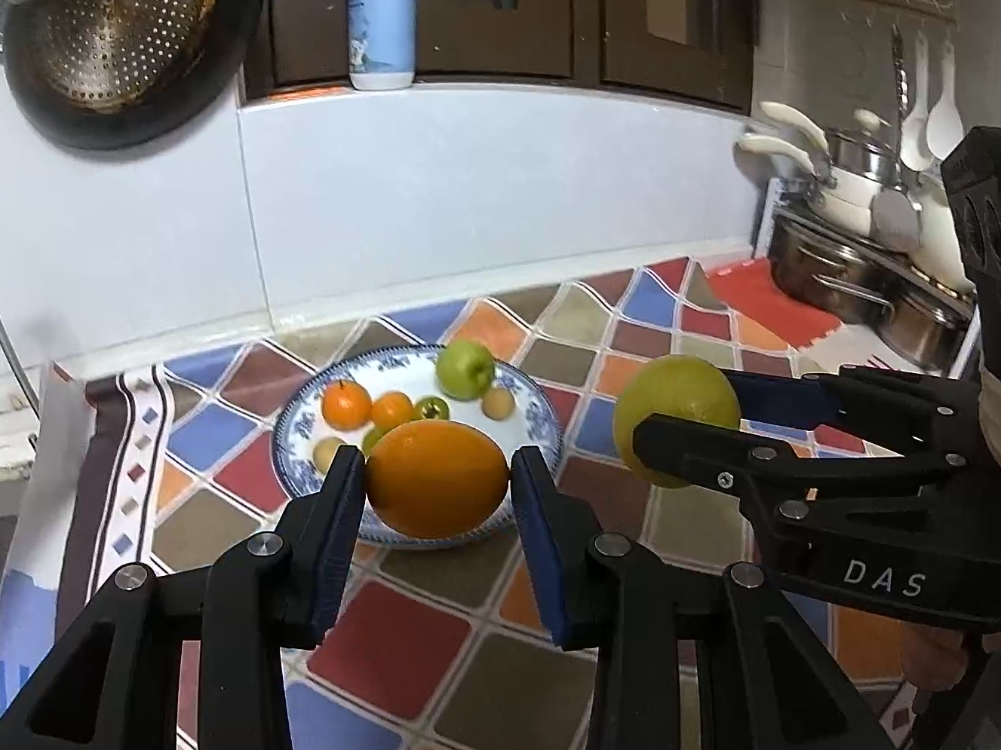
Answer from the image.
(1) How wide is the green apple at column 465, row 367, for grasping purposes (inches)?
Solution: 1.9
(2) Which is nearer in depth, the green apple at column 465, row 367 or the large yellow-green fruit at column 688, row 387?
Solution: large yellow-green fruit
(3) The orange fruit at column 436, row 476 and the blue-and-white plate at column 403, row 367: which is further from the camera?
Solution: blue-and-white plate
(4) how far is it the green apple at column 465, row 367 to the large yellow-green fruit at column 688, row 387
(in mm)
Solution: 236
